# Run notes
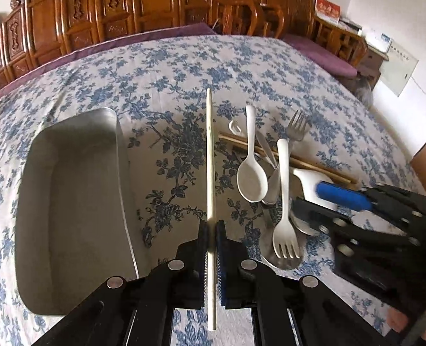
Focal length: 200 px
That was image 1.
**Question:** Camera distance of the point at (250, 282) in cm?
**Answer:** 7.2

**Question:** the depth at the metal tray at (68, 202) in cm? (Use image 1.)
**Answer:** 18.1

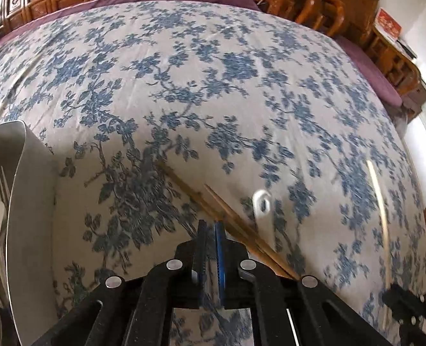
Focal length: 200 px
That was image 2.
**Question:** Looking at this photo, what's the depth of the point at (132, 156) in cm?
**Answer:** 15.3

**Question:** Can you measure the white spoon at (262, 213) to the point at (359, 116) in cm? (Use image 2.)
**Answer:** 25.6

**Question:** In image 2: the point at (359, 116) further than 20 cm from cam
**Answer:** Yes

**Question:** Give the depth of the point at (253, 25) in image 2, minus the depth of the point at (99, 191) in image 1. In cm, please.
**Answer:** 11.2

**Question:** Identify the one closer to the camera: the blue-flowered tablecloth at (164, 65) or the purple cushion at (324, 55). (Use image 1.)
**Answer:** blue-flowered tablecloth

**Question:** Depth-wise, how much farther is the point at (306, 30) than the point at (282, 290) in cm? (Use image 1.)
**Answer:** 104.4

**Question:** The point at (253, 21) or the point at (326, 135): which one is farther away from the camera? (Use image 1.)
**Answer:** point at (253, 21)

